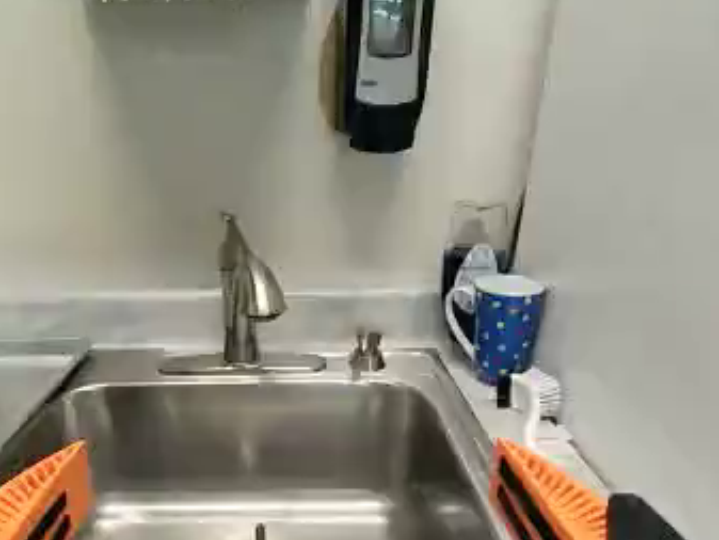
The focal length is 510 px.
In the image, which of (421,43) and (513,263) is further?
(513,263)

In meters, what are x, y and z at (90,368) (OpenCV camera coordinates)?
(-0.417, 0.151, 0.733)

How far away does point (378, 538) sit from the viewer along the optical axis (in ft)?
2.292

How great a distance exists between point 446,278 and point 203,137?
0.424 metres

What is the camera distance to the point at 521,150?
0.833 meters

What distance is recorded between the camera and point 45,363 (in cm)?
72.9

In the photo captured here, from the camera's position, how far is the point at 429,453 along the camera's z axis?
2.193 feet

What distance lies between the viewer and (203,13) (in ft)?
2.395

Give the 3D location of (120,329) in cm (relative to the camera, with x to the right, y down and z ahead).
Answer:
(-39.8, 9.9, 80.3)

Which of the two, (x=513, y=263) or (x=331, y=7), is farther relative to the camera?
(x=513, y=263)

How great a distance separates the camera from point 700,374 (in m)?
0.453

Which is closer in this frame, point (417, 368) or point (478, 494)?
point (478, 494)

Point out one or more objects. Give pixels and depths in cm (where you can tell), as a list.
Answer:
- faucet (242, 297)
- blue dotted mug (502, 329): 71.2 cm
- brush (542, 402): 64.6 cm

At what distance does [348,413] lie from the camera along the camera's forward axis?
74.5cm

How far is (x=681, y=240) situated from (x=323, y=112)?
0.492 meters

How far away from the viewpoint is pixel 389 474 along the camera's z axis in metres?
0.750

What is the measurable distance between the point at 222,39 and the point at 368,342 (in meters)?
0.477

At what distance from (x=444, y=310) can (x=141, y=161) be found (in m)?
0.531
